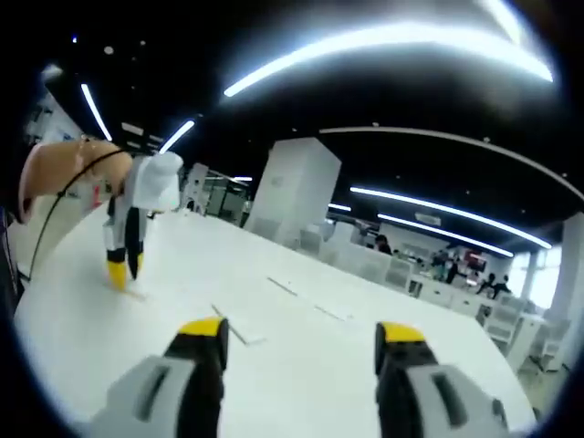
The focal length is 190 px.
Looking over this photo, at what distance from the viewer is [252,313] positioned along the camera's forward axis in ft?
0.94

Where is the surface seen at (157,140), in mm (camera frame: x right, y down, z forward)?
(-3700, -2362, 3569)

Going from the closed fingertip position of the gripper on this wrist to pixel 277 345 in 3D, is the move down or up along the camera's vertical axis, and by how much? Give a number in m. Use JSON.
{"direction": "down", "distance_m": 0.099}

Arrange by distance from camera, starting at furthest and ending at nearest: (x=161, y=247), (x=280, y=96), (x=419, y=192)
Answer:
(x=419, y=192) → (x=280, y=96) → (x=161, y=247)

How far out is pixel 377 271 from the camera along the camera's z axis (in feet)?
3.15

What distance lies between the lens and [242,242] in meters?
0.85

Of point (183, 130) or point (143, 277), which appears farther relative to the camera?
point (183, 130)

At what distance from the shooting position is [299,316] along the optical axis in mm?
327

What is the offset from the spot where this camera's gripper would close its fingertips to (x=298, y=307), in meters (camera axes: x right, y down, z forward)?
(-0.011, 0.100, 0.232)

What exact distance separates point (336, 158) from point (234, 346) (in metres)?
3.99

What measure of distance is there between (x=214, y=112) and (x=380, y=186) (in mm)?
3940

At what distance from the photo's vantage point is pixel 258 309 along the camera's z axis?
12.06 inches

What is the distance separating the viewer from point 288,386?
15.2cm

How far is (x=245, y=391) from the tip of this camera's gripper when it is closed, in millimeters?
117

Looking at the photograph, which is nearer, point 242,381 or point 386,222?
point 242,381

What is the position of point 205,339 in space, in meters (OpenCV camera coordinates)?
(-0.046, 0.054, 0.075)

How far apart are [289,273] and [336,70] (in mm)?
2273

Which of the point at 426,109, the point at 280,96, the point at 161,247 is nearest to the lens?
the point at 161,247

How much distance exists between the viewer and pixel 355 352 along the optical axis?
24.1 cm

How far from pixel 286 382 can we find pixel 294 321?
145 millimetres

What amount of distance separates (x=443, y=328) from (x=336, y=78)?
2513mm

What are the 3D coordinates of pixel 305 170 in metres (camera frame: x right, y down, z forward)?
(0.108, -1.015, 3.126)

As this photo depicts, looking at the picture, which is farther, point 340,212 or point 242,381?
point 340,212

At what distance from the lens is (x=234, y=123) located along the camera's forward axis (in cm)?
311.4

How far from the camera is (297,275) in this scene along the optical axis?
59.5cm

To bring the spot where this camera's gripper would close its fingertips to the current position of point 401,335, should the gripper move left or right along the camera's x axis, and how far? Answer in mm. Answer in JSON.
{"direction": "right", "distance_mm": 43}

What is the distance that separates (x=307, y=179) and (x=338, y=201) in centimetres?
169.7
